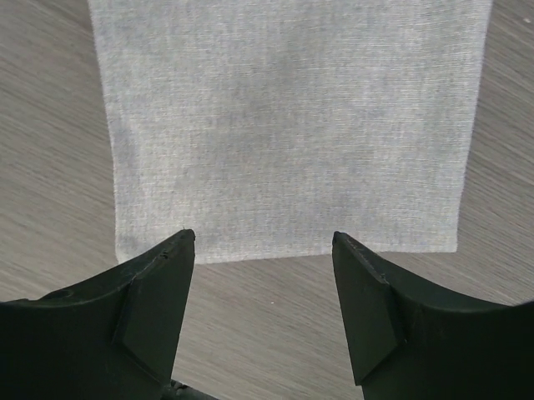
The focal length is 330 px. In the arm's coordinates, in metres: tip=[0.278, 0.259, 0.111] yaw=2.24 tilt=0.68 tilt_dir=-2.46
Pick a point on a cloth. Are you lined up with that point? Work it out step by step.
Cloth: at (277, 124)
Going straight down, the gripper lands at: (265, 199)
Error right in the image ≈ 0.007 m
Error up in the image ≈ 0.054 m
Image right, in the arm's axes = (cos(yaw), sin(yaw)) = (cos(2.24), sin(2.24)) = (-0.620, 0.784)
Image up, in the arm's axes = (-sin(yaw), cos(yaw)) = (-0.784, -0.620)
Move = error right · image right + error up · image up = 0.007 · (-0.620, 0.784) + 0.054 · (-0.784, -0.620) = (-0.047, -0.028) m
Target = tip + move = (0.278, 0.259) + (-0.047, -0.028) = (0.231, 0.231) m
Length of the move = √((-0.047)² + (-0.028)²) = 0.055 m
Lined up (within 0.02 m)? 0.055 ≥ 0.02, so no
